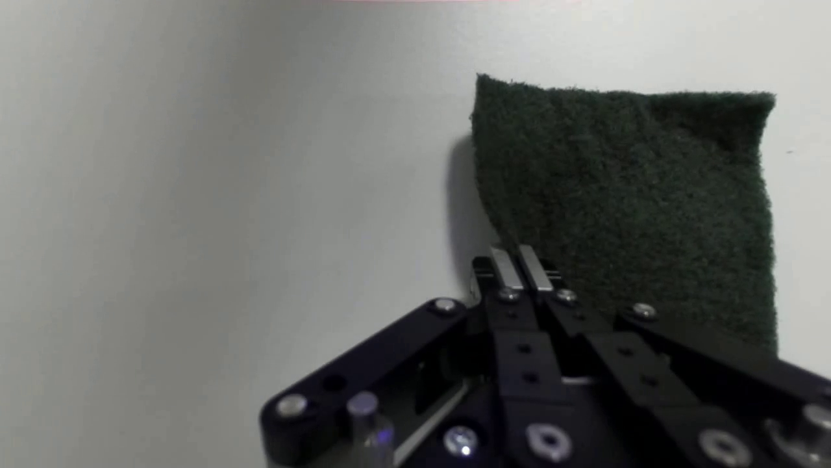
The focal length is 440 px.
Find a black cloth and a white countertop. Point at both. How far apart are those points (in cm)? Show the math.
Black cloth: pixel (622, 195), depth ≈ 17.4 cm
White countertop: pixel (260, 195), depth ≈ 17.4 cm
Offset in the image plane ≈ 14.2 cm
Depth offset = 17.4 - 17.4 = 0.0 cm
Total distance = sqrt(offset in the image plane^2 + depth offset^2) = sqrt(14.2^2 + 0.0^2) = 14.2 cm
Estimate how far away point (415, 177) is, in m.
0.176
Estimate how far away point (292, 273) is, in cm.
17.4
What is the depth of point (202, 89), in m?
0.176
